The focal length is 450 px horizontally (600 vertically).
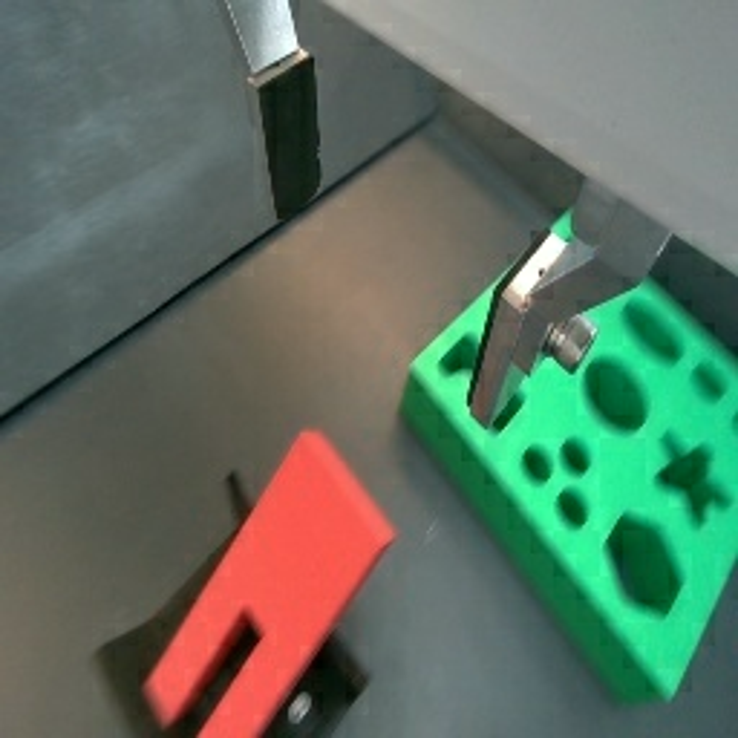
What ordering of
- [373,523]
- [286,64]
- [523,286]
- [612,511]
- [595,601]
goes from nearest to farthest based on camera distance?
[523,286]
[286,64]
[373,523]
[595,601]
[612,511]

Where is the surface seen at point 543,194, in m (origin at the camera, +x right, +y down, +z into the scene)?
(0.207, -0.149, 0.508)

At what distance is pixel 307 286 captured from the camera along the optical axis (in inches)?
17.03

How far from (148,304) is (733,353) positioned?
548 millimetres

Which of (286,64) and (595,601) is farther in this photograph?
(595,601)

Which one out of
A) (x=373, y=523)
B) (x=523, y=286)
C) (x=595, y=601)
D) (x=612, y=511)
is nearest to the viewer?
(x=523, y=286)

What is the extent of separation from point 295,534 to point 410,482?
145mm

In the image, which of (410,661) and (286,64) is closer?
(286,64)

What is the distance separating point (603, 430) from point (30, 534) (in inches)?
16.66

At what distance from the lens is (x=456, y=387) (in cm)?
34.4

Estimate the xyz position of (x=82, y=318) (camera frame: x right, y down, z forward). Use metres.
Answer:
(-0.226, -0.031, 0.363)

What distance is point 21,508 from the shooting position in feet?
1.046

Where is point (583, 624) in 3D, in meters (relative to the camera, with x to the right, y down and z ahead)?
(0.154, 0.132, 0.308)

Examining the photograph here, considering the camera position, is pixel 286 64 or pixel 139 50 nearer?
pixel 286 64

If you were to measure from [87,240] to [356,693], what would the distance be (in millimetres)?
327

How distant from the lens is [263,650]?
23.9 centimetres

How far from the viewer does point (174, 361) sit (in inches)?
15.07

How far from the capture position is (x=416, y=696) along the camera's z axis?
0.982 ft

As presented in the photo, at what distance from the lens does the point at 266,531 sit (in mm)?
244

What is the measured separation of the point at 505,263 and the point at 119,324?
37.5 centimetres

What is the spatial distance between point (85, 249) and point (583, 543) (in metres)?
0.413

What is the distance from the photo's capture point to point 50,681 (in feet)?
0.916

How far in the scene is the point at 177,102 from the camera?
0.397m
